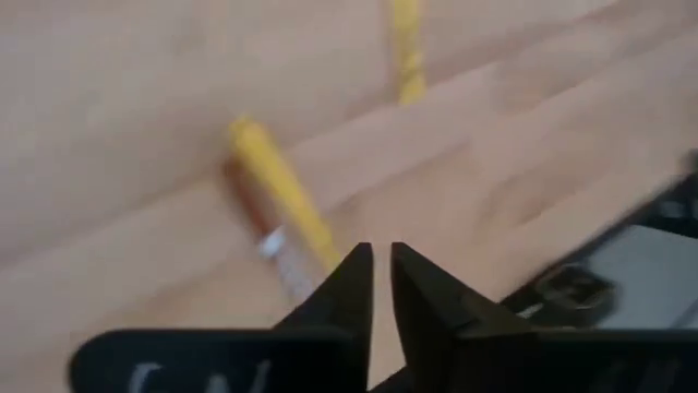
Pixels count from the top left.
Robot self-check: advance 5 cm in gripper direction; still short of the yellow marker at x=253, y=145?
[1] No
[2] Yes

[2] Yes

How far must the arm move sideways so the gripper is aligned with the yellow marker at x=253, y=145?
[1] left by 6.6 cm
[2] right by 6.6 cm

[1] left by 6.6 cm

